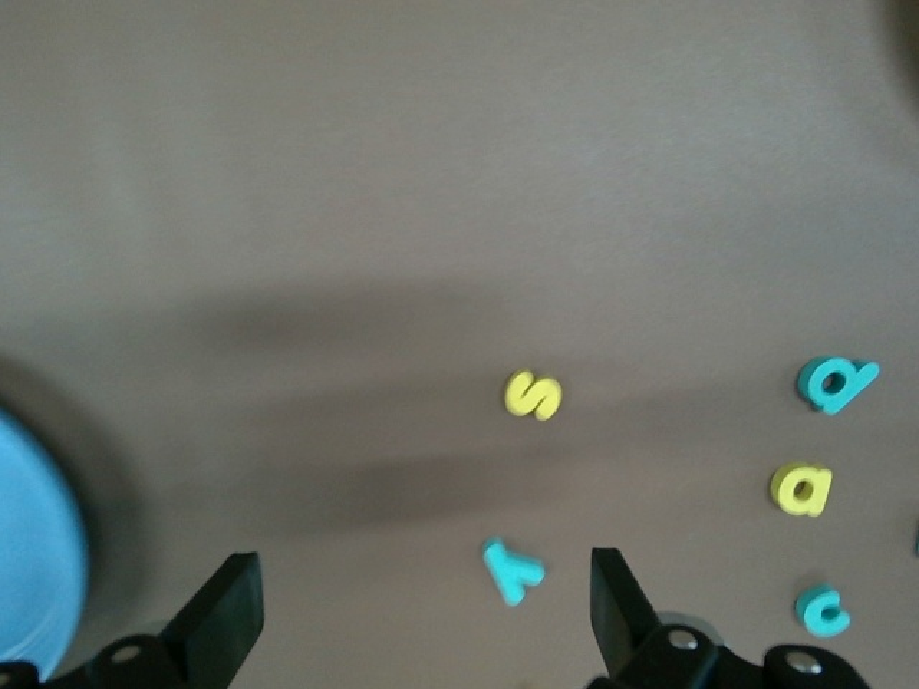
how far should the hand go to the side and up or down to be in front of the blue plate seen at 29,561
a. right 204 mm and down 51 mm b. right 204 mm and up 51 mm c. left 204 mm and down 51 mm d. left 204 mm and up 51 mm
c.
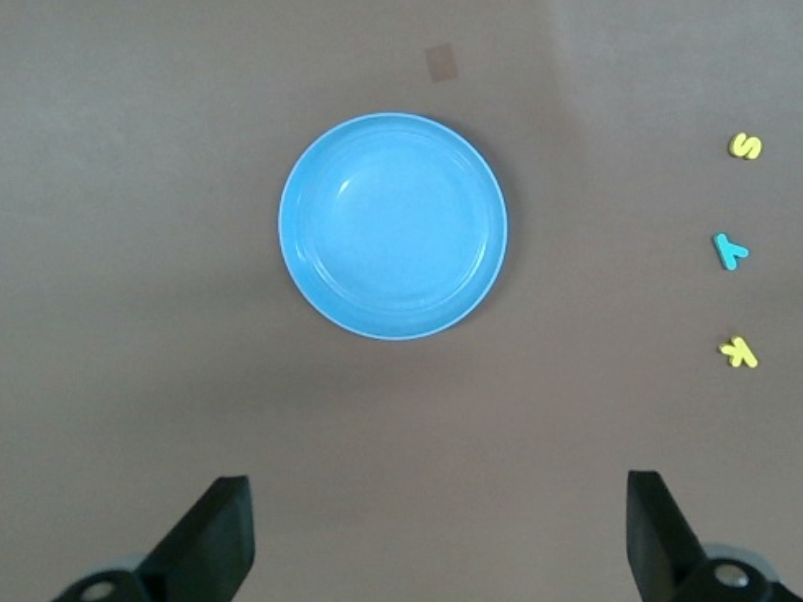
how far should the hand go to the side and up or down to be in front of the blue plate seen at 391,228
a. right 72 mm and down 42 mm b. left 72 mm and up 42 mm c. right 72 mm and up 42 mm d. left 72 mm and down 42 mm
b.
